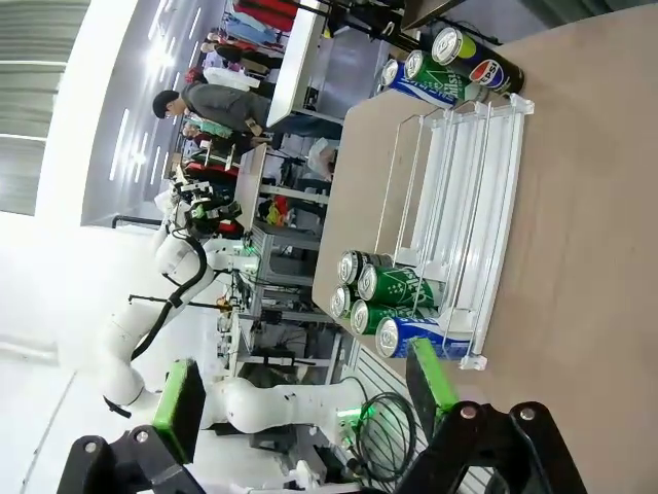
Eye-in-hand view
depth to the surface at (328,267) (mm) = 1033
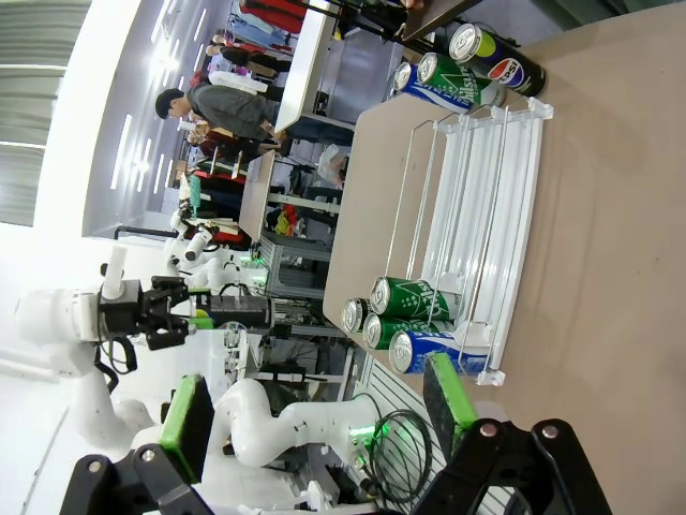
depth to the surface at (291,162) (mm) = 4065
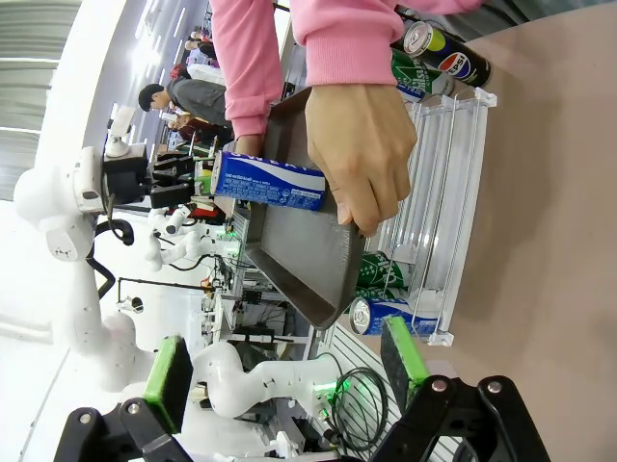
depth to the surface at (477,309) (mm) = 441
